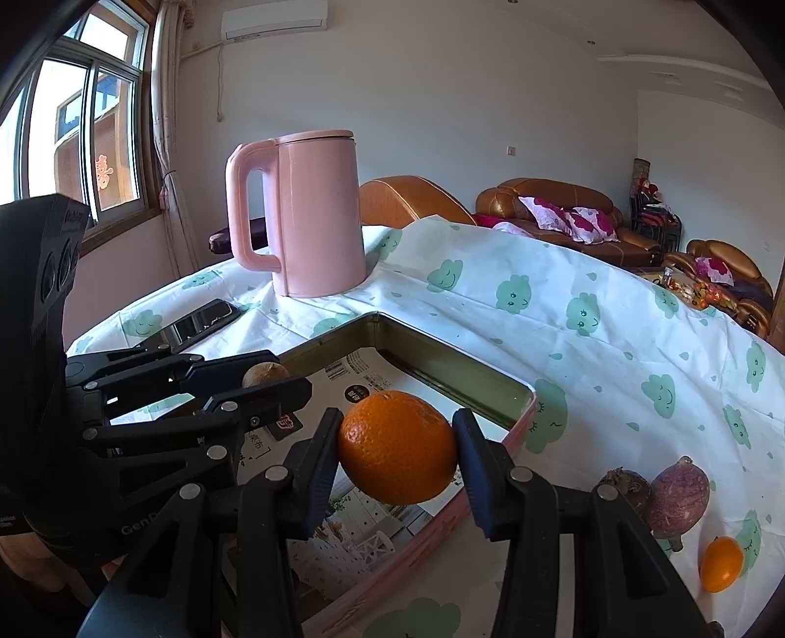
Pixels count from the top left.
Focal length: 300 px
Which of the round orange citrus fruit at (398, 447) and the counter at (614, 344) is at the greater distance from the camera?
The counter.
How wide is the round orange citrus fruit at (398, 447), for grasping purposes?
4.2 centimetres.
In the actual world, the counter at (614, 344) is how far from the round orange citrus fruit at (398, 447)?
30.9 centimetres.
